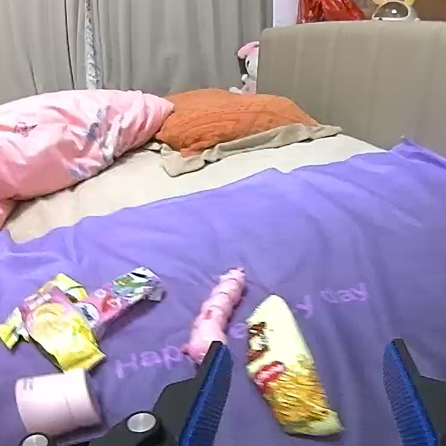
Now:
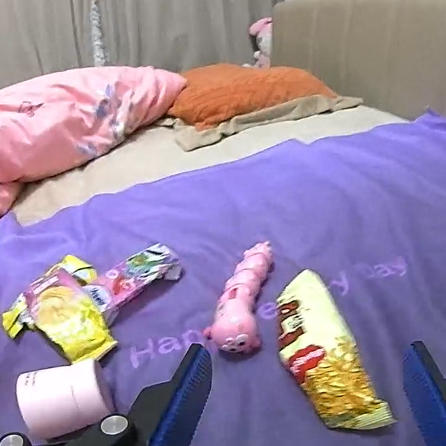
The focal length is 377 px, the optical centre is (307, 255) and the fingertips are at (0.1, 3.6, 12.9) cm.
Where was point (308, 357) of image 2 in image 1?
[271, 372]
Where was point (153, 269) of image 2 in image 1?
[138, 291]
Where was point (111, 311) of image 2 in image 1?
[99, 327]
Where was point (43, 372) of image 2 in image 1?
[39, 378]
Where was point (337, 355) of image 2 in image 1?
[297, 371]
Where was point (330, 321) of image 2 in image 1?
[292, 341]
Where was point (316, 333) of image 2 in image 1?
[279, 351]
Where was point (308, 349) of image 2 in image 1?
[272, 365]
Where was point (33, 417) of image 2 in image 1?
[31, 419]
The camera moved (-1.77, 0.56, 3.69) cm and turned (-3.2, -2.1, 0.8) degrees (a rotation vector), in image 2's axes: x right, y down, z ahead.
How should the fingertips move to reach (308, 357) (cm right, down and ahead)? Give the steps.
Same point in image 1: (271, 372)
Lens distortion: too large to triangulate
Depth ≈ 25.5 cm
Right of the camera ≈ 0.1 cm
Down from the camera ≈ 7.1 cm
From the fingertips = (right, down, depth) − fingertips = (0.1, 7.1, 25.5) − (0.1, 3.6, 12.9) = (0.0, 3.5, 12.6) cm
Between the fingers? no
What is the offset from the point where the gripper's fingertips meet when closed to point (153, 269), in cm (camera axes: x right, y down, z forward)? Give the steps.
Same point in image 1: (138, 291)
Lens distortion: too large to triangulate
Depth ≈ 35.0 cm
Right of the camera ≈ -15.1 cm
Down from the camera ≈ 1.4 cm
From the fingertips = (right, down, depth) − fingertips = (-15.1, 1.4, 35.0) − (0.1, 3.6, 12.9) = (-15.2, -2.2, 22.1) cm
Between the fingers? no
